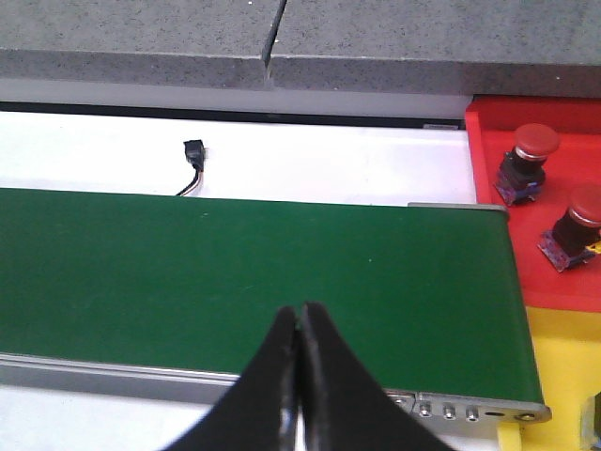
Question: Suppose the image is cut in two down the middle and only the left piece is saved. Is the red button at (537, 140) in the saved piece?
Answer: no

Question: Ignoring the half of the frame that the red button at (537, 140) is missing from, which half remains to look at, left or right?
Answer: right

